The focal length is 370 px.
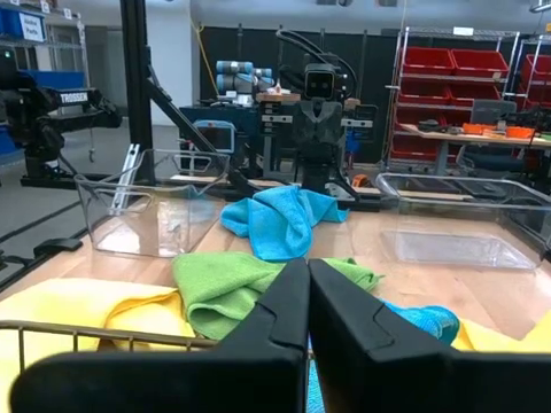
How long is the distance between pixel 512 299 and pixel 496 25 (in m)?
4.285

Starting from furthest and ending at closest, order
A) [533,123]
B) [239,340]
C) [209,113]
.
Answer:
1. [533,123]
2. [209,113]
3. [239,340]

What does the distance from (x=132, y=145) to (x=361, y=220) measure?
0.474m

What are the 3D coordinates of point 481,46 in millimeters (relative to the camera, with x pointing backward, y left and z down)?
(-3777, -2103, -1635)

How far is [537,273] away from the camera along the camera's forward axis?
1.702 ft

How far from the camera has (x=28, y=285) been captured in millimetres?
433

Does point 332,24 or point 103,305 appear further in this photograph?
point 332,24

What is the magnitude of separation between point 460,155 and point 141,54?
10.822ft

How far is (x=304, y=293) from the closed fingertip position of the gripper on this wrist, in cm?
2.8

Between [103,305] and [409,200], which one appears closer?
[103,305]

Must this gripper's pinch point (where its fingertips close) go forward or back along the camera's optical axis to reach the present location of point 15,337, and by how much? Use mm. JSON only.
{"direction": "forward", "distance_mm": 229}

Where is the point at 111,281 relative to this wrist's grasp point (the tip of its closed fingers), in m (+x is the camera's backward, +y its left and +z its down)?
(-0.310, 0.195, 0.066)

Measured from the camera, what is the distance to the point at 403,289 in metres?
0.464

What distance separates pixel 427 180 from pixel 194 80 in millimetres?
4088

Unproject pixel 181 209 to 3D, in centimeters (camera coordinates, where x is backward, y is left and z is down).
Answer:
(-49.0, 12.3, 0.4)

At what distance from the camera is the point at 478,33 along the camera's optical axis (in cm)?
369.8

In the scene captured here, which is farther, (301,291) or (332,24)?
(332,24)

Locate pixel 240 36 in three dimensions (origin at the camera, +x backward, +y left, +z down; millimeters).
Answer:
(-4045, 382, -1856)

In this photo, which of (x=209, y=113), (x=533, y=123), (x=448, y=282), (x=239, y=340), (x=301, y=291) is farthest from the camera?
(x=533, y=123)

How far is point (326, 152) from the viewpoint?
0.716 m

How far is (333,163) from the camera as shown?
2.402 ft

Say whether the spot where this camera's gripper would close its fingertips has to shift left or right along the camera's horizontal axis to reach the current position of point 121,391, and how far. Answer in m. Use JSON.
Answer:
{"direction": "left", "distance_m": 0.025}

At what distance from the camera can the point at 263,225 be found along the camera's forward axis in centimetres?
57.8

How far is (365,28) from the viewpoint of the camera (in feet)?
12.733

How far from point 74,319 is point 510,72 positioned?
450.1 centimetres

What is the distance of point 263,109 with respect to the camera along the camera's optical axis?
250.7 centimetres

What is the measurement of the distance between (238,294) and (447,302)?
24.8 cm
